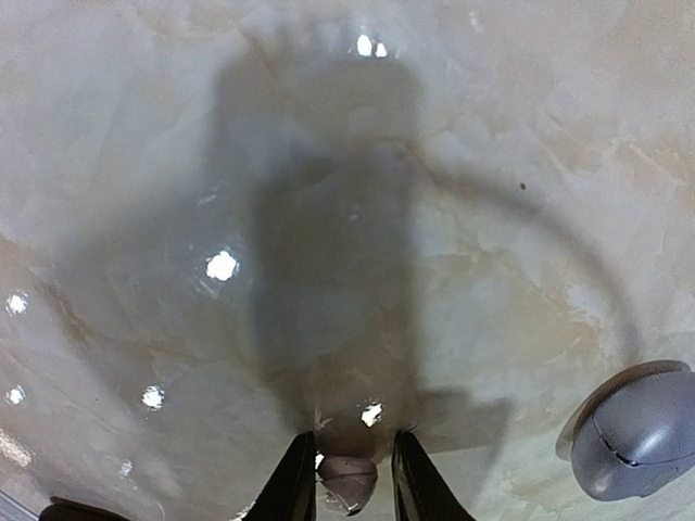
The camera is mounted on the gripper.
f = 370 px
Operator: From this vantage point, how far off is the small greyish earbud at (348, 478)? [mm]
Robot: About 85 mm.
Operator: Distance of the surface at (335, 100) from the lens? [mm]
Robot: About 59 mm.
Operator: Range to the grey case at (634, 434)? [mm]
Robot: About 75 mm.
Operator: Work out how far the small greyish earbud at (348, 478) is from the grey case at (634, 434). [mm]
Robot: About 82 mm.
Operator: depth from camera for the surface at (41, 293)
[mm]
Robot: About 73 mm.
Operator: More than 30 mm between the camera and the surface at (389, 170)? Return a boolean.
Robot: True
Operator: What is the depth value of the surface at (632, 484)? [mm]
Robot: About 77 mm.
